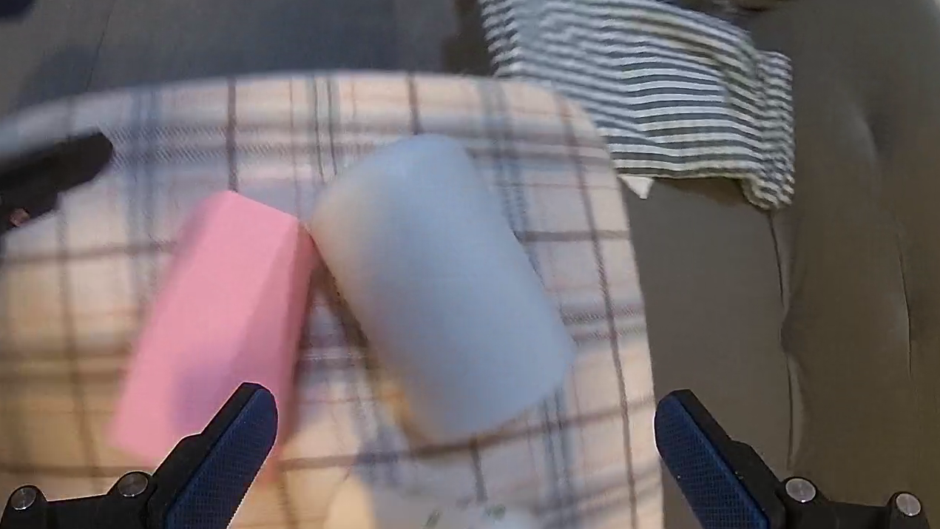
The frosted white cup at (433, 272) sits 5.8 inches from the camera.
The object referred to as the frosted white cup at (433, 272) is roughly 3.9 inches long.
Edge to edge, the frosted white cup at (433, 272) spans 2.5 inches.
